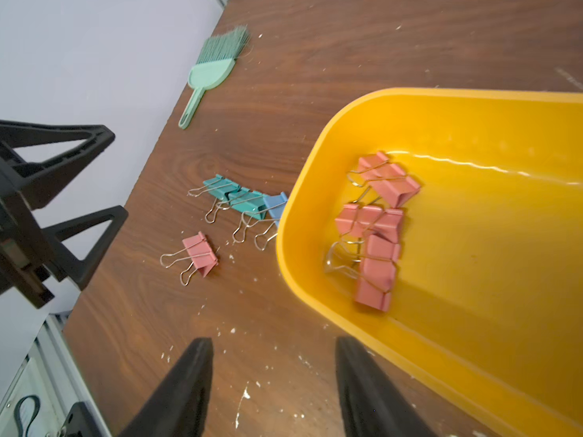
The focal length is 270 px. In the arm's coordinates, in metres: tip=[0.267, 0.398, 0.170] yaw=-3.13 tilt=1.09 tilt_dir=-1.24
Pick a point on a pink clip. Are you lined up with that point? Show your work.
Pink clip: at (370, 296)
Going straight down, the gripper lands at: (362, 364)
Gap right in the picture: about 0.017 m
Gap up in the picture: about 0.043 m
Picture right, in the arm's axes = (cos(yaw), sin(yaw)) = (cos(-3.13), sin(-3.13)) = (-1.000, -0.012)
Picture up, in the arm's axes = (-sin(yaw), cos(yaw)) = (0.012, -1.000)
Move = gap right * picture right + gap up * picture up = 0.017 * (-1.000, -0.012) + 0.043 * (0.012, -1.000) = (-0.016, -0.043) m
Target = tip + move = (0.267, 0.398) + (-0.016, -0.043) = (0.251, 0.355) m
Length of the move = sqrt((-0.016)^2 + (-0.043)^2) = 0.046 m
Lined up (within 0.02 m)? 0.046 >= 0.02, so no
